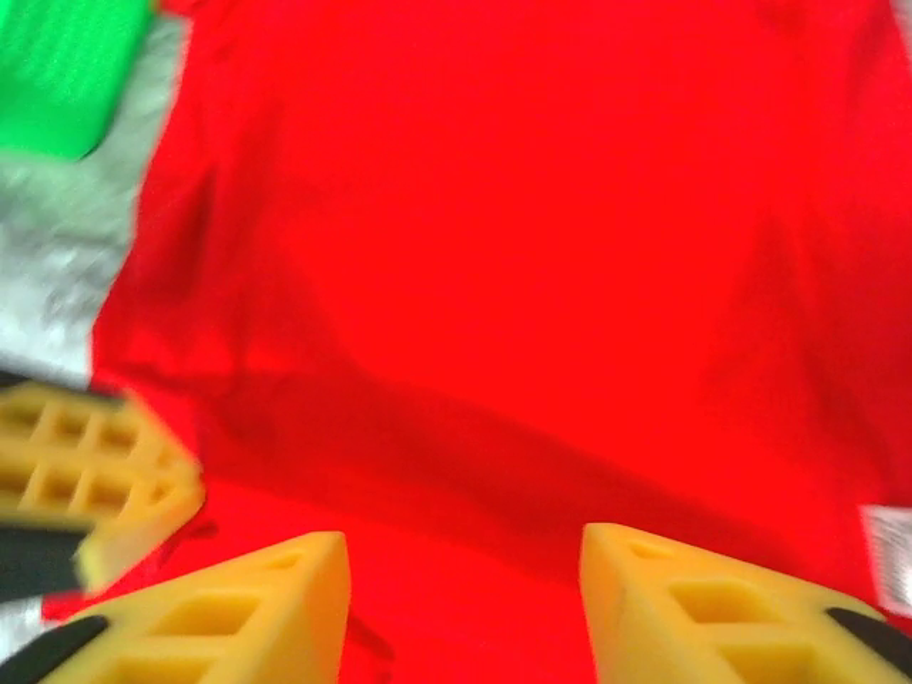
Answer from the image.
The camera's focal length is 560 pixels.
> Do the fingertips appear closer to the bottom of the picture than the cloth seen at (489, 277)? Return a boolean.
true
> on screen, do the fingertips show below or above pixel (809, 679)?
above
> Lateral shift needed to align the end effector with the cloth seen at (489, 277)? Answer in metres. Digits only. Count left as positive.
-0.014
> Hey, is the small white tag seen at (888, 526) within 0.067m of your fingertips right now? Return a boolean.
false
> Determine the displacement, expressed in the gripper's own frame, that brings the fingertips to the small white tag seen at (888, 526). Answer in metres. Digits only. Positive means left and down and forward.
(-0.134, 0.054, 0.062)
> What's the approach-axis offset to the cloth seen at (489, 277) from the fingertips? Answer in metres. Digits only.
0.177
